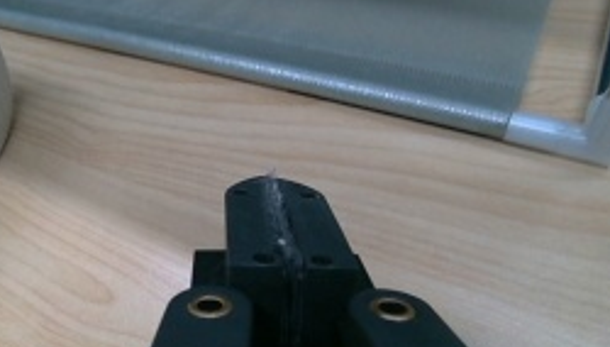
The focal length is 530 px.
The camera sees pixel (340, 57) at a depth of 248 mm.
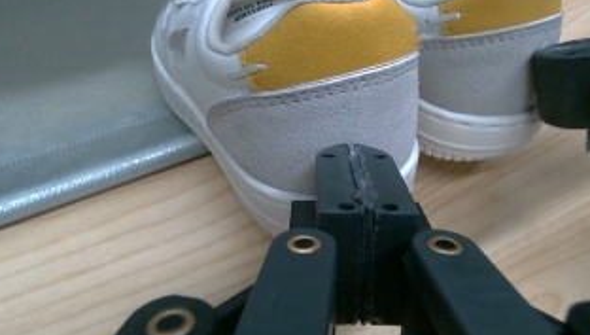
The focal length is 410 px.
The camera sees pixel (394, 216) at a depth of 72 mm.
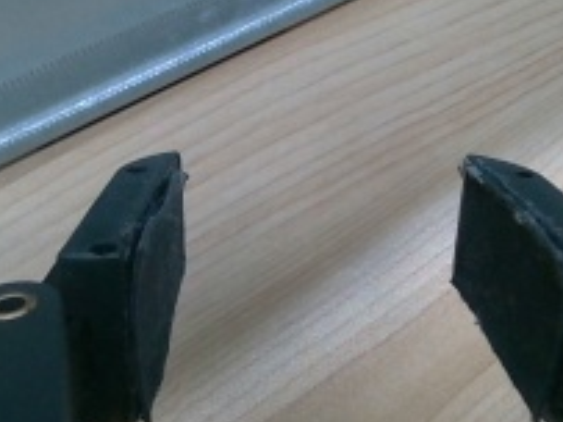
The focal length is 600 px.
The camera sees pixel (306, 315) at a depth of 153 mm.
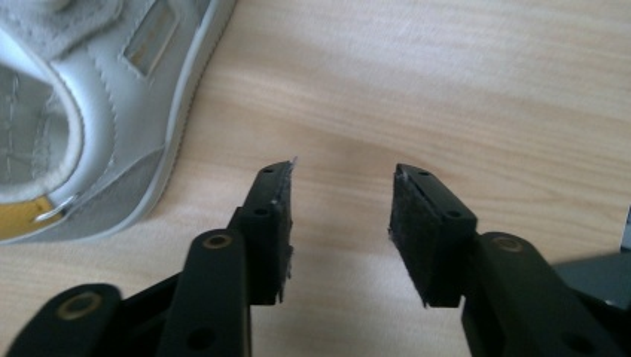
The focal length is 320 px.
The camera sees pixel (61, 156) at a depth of 129 mm.
